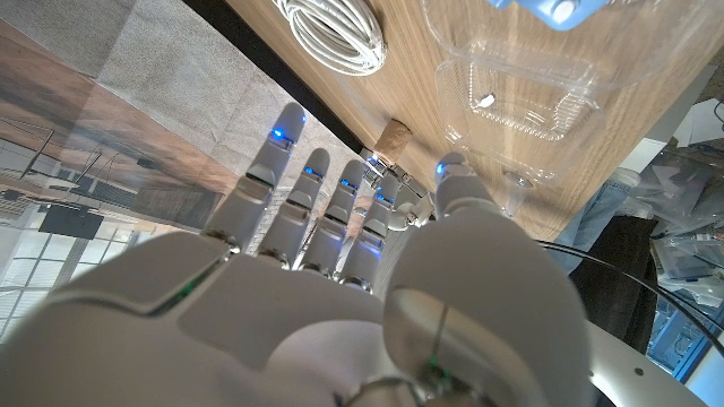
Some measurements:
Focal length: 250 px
Depth of the point at (246, 120) from the viewer?
(a) 51.0 inches
(b) 25.5 inches
(c) 12.8 inches
b
Depth of the point at (242, 41) from the viewer?
(a) 22.8 inches
(b) 14.3 inches
(c) 8.9 inches
(d) 36.4 inches
a
Depth of the point at (249, 131) from the viewer?
(a) 26.3 inches
(b) 13.9 inches
a
